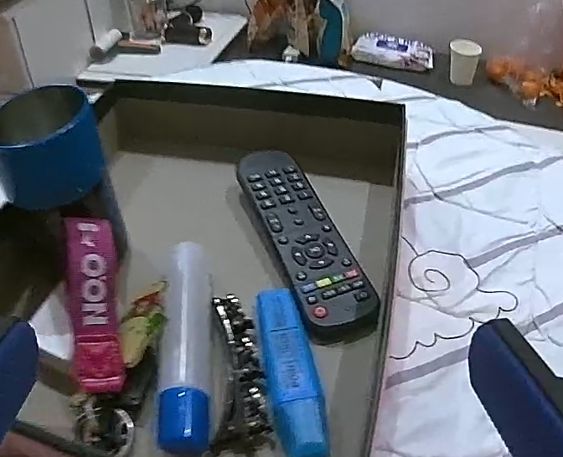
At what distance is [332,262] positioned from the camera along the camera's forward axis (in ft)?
0.94

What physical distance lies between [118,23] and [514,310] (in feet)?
3.90

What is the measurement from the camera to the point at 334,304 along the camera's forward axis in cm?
26.9

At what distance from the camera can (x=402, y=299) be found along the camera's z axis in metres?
0.29

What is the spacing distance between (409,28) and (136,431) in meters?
1.16

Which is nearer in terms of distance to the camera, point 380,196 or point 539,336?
point 539,336

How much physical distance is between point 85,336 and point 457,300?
8.02 inches

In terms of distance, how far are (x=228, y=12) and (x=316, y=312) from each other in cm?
117.3

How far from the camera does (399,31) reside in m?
1.17

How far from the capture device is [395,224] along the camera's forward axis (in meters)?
0.27

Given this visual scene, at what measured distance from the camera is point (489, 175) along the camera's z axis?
0.37 m

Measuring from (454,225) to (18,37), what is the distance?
894 mm

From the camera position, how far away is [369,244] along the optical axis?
0.31 meters

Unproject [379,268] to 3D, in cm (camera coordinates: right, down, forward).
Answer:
(5.7, 2.4, 29.7)

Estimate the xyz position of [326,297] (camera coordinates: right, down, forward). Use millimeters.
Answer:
(24, 37, 271)

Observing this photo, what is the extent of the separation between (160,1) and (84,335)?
3.622 ft

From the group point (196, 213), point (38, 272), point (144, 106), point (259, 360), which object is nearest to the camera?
point (259, 360)

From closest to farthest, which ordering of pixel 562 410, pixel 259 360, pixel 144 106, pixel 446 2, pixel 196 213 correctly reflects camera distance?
pixel 562 410 → pixel 259 360 → pixel 196 213 → pixel 144 106 → pixel 446 2

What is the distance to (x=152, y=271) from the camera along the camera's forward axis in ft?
1.00

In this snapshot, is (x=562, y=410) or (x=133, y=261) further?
(x=133, y=261)

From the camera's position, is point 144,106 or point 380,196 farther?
point 144,106

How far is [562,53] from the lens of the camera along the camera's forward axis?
105.7 centimetres

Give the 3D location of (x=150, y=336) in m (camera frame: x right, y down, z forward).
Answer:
(-0.062, 0.052, 0.237)
